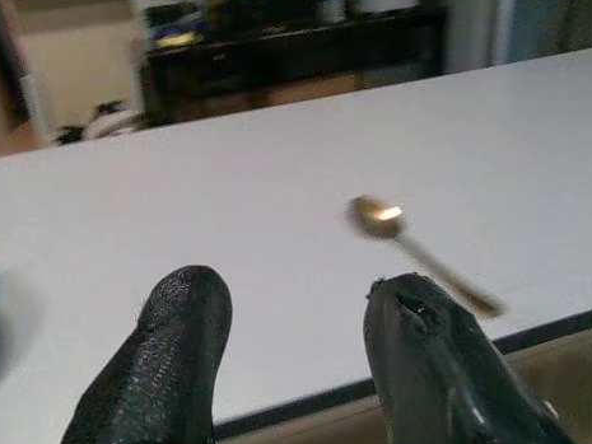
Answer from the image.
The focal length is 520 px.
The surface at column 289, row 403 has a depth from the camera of 28.6cm.
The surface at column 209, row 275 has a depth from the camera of 9.7cm.
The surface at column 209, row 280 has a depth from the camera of 9.5cm.
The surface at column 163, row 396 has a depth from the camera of 6.0cm.
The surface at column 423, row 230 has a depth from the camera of 45.4cm.
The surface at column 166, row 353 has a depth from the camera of 6.7cm.
